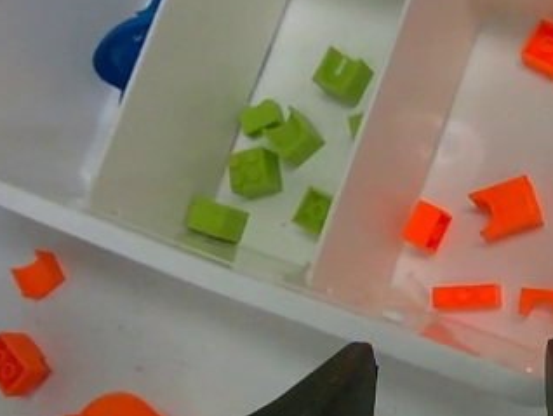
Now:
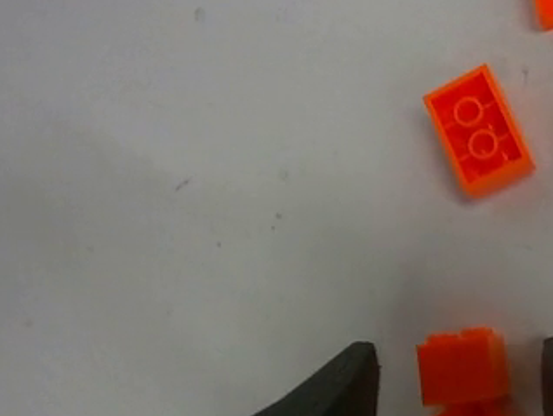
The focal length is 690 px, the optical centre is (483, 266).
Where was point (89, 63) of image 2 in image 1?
out of view
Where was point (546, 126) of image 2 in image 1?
[52, 345]
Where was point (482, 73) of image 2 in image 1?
[0, 337]
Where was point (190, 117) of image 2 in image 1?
out of view
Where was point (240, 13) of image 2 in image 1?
out of view
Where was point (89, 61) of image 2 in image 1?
out of view
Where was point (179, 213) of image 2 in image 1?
out of view
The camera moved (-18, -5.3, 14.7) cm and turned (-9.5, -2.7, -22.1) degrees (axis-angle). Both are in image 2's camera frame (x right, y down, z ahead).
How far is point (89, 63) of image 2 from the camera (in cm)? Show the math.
Same point in image 1: out of view, so can't triangulate
Depth ~ 18.6 cm
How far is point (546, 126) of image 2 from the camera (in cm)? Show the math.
Same point in image 1: (52, 345)
Lens distortion: too large to triangulate
Depth ~ 15.6 cm
